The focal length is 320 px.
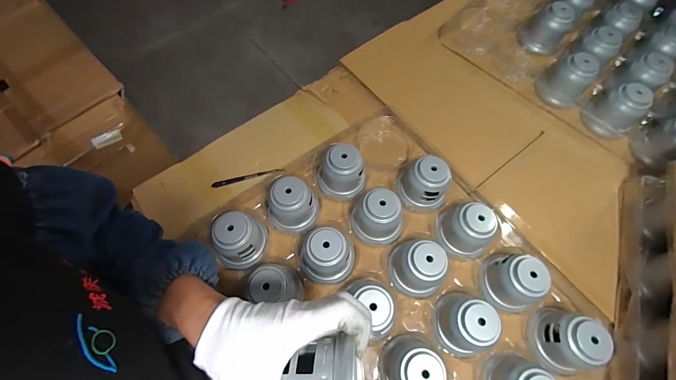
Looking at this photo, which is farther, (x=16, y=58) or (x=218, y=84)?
(x=218, y=84)

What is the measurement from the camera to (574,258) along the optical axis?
572 mm

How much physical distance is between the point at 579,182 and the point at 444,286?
35.8cm

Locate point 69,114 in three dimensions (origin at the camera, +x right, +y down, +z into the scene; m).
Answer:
(-0.777, -0.219, 0.937)

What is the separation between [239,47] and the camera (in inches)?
65.11

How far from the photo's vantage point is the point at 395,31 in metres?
0.770

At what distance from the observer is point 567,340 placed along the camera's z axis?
1.466 feet

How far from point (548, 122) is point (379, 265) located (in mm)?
472

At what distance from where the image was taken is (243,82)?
164.9 cm

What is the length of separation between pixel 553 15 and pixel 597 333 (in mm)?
627

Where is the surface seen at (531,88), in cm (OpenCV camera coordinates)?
(40.7, -21.3, 68.0)

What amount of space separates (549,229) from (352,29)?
1590 millimetres

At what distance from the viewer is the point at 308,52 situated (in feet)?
6.363

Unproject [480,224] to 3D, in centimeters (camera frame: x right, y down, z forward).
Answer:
(22.0, 5.4, 50.0)

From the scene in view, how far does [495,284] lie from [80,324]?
1.678 feet

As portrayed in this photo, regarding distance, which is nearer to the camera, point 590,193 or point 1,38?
point 590,193

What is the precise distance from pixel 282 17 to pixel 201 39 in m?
0.486

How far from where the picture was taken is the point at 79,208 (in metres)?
0.281

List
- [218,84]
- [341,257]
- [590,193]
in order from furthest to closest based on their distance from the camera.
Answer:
[218,84] → [590,193] → [341,257]

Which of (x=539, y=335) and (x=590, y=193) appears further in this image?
(x=590, y=193)

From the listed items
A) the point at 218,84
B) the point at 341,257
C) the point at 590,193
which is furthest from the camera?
the point at 218,84

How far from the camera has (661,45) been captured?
677 millimetres

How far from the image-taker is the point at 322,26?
6.095 feet
